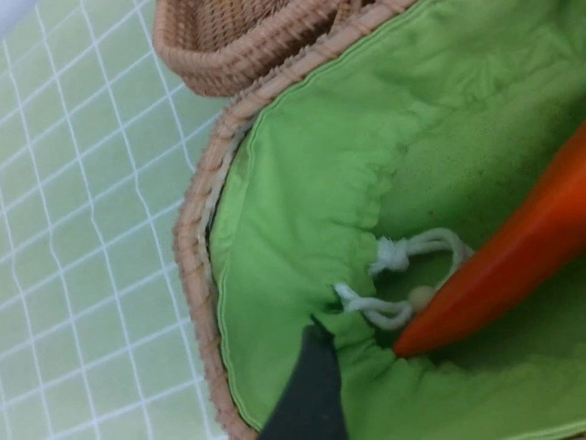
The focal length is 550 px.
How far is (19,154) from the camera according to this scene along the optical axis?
450 millimetres

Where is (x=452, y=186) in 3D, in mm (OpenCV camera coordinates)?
(69, -15, 242)

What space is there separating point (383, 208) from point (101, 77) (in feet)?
0.890

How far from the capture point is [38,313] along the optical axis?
1.347 ft

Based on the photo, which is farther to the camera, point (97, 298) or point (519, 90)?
point (97, 298)

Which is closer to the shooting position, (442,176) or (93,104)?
(442,176)

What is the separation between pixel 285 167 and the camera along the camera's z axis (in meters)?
0.205

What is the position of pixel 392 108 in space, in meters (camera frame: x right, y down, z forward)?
(0.040, -0.045, 0.227)

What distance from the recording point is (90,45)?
43.0 cm

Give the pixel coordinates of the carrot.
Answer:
(541,232)

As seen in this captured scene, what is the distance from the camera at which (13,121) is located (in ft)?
1.512

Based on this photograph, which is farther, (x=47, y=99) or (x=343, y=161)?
(x=47, y=99)

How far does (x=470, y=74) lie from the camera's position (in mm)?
222

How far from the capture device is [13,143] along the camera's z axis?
0.456 meters

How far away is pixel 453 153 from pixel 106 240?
0.254 meters

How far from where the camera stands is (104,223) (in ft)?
1.287

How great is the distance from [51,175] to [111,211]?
0.075m

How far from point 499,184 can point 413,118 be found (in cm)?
4.5
